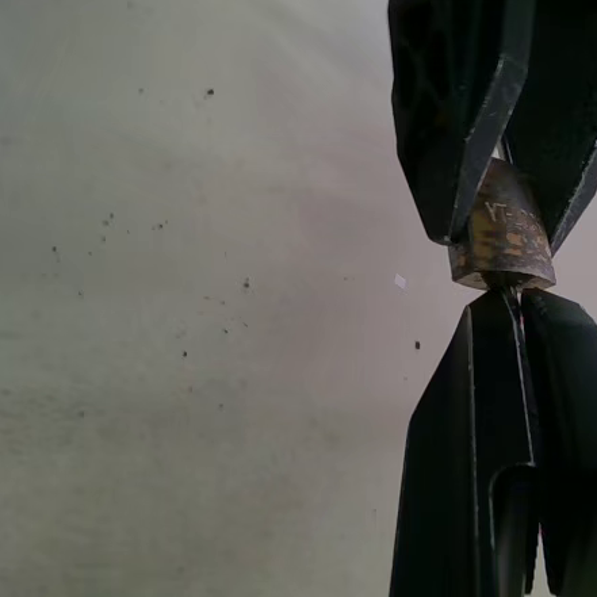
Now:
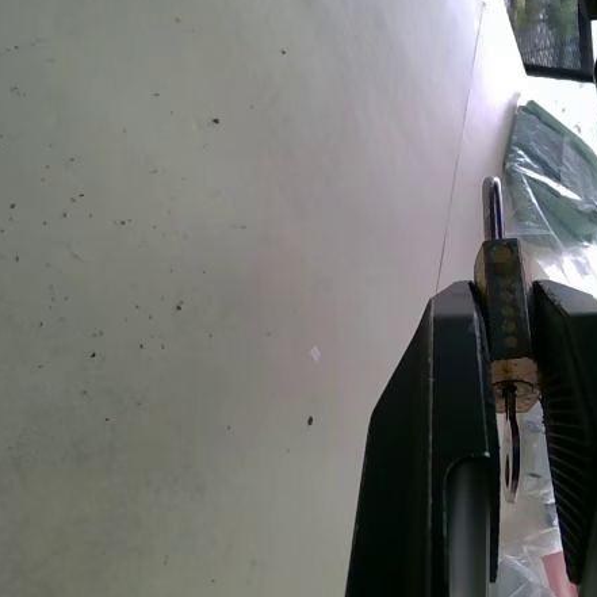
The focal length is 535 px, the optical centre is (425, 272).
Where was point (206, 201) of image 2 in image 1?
[234, 175]
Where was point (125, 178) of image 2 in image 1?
[147, 184]
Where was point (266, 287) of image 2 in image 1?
[326, 236]
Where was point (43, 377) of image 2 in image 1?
[149, 387]
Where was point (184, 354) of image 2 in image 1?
[269, 324]
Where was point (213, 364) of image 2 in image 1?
[300, 325]
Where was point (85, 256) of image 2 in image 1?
[141, 270]
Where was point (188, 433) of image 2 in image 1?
[301, 393]
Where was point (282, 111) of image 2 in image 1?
[277, 55]
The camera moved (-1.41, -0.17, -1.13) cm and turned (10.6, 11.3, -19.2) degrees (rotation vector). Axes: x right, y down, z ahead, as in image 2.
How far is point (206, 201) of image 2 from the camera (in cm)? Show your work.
In image 1: (234, 175)
Lens distortion: small
With the camera's turn undone = (234, 175) rotated by (-10.6, -11.3, 19.2) degrees = (144, 191)
Disparity in x = 144 − 206 = -62 px
Pixels from centre = 144 − 425 = -281 px
Depth = (focal length × move right − pixels from centre × move ahead) / disparity = (535 × (-1.41) − (-281) × (-1.13)) / (-62) = (-754.35 − 317.53) / (-62) = -1071.88 / (-62) = 17.3 cm
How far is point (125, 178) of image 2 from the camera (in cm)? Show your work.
In image 1: (147, 184)
Lens distortion: small
With the camera's turn undone = (147, 184) rotated by (-10.6, -11.3, 19.2) degrees = (44, 164)
Disparity in x = 44 − 125 = -81 px
Pixels from centre = 44 − 425 = -381 px
Depth = (focal length × move right − pixels from centre × move ahead) / disparity = (535 × (-1.41) − (-381) × (-1.13)) / (-81) = (-754.35 − 430.53) / (-81) = -1184.88 / (-81) = 14.6 cm
